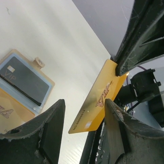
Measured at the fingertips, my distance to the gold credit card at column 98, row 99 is 0.6in.
